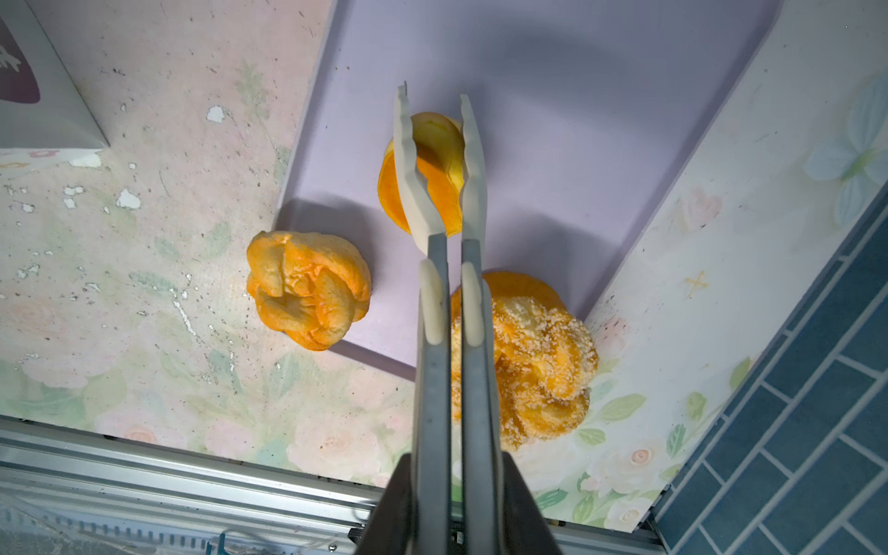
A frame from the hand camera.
- teleop here, will the orange pastry near (310,272) fit between the pads at 0.19 meters open? Answer yes or no.
= Yes
